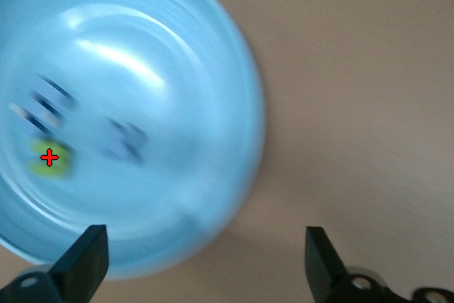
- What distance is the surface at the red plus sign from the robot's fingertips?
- 12.6 cm
